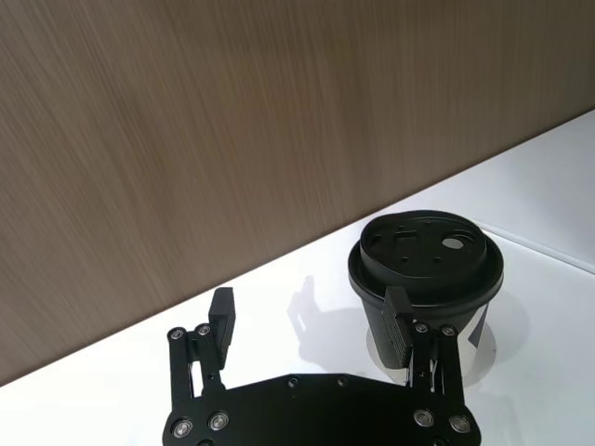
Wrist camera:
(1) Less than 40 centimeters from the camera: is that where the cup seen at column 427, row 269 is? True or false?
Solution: True
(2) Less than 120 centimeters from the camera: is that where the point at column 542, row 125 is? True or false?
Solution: True
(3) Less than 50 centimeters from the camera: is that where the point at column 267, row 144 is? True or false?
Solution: True
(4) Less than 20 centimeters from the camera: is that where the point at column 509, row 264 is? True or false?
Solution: False
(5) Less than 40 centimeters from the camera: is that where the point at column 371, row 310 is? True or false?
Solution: True
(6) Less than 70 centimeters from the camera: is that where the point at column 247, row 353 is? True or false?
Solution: True
